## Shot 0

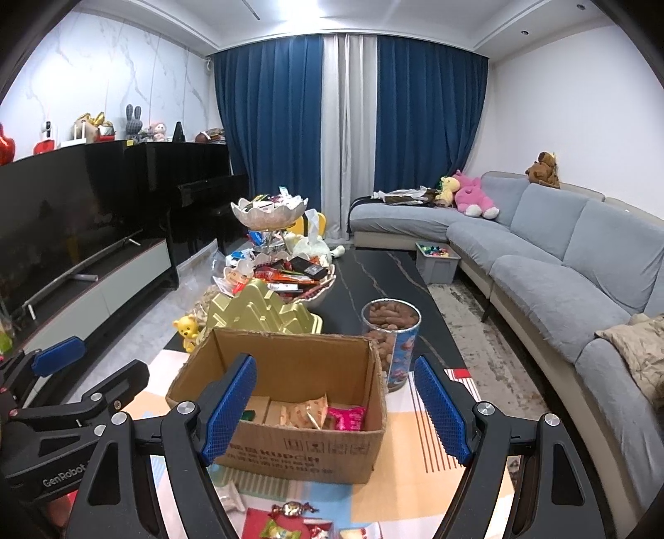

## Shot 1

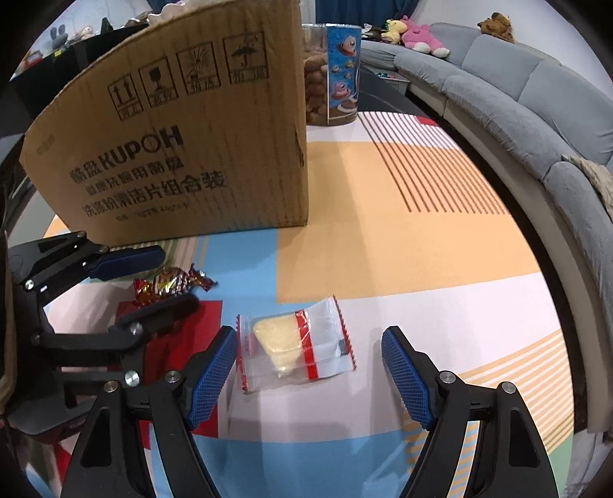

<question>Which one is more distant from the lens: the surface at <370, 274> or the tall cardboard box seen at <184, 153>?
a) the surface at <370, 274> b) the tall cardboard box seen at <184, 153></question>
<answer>a)</answer>
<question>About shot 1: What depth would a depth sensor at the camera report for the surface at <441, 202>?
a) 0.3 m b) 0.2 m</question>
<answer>b)</answer>
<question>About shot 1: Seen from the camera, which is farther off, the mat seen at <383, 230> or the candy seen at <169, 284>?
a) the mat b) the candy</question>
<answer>a)</answer>
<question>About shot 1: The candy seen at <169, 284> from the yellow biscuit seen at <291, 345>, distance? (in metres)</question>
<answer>0.1 m</answer>
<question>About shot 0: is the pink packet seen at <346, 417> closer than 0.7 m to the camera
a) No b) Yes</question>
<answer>b)</answer>
